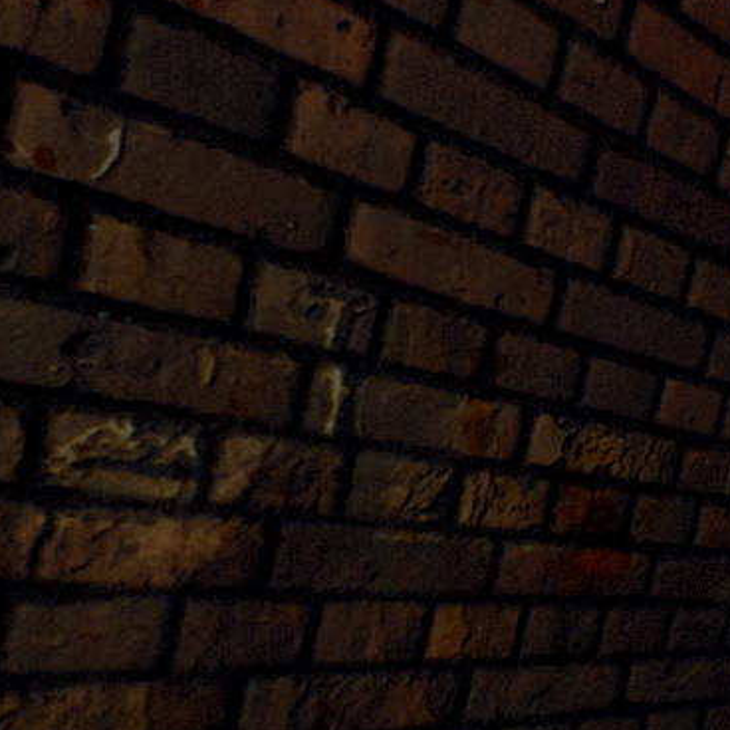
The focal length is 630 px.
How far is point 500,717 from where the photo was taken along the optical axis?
868 millimetres

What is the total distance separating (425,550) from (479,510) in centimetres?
9

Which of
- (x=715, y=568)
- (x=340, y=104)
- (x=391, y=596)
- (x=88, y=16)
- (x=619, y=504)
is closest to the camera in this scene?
(x=88, y=16)

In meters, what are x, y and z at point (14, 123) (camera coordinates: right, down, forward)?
(-0.29, -0.20, 0.60)

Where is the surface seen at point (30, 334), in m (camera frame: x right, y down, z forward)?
(-0.30, -0.02, 0.62)

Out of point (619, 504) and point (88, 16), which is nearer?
point (88, 16)

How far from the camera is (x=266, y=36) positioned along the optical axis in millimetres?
665

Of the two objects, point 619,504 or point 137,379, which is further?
point 619,504

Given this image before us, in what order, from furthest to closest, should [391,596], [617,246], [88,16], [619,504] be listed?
[619,504], [617,246], [391,596], [88,16]

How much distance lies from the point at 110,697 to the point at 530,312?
649 millimetres

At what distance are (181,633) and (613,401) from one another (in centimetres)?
64

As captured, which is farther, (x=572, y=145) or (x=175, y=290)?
(x=572, y=145)

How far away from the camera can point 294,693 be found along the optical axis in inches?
29.3

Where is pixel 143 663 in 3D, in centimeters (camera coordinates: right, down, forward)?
(-23, 32, 68)

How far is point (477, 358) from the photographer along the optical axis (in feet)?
2.61

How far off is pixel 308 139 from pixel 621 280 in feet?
1.54

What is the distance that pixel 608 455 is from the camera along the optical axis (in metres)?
0.90

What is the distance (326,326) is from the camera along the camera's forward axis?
72cm

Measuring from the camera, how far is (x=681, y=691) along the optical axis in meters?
1.02

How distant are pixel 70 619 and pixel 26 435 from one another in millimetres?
189

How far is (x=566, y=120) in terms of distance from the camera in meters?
0.80

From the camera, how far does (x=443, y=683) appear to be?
825 mm

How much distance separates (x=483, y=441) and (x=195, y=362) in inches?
14.5
